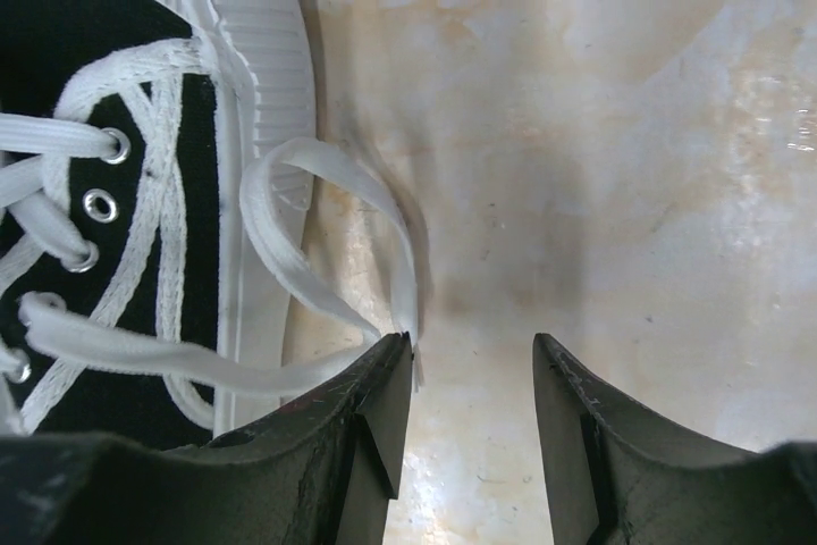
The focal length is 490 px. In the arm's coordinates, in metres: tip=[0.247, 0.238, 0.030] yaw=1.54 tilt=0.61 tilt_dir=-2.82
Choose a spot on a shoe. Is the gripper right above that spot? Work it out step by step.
Shoe: pixel (165, 153)
Spot straight below the gripper: (481, 322)
Offset right in the picture ≈ -0.068 m
Offset up in the picture ≈ 0.057 m
Picture right, in the arm's axes = (cos(yaw), sin(yaw)) = (cos(1.54), sin(1.54)) = (0.031, 1.000)
Picture up, in the arm's axes = (-sin(yaw), cos(yaw)) = (-1.000, 0.031)
Move = offset right · picture right + offset up · picture up = -0.068 · (0.031, 1.000) + 0.057 · (-1.000, 0.031) = (-0.059, -0.066) m
Target = tip + move = (0.247, 0.238) + (-0.059, -0.066) = (0.188, 0.172) m
Length of the move = √((-0.059)² + (-0.066)²) = 0.089 m
Lined up (within 0.02 m)? 0.089 ≥ 0.02, so no
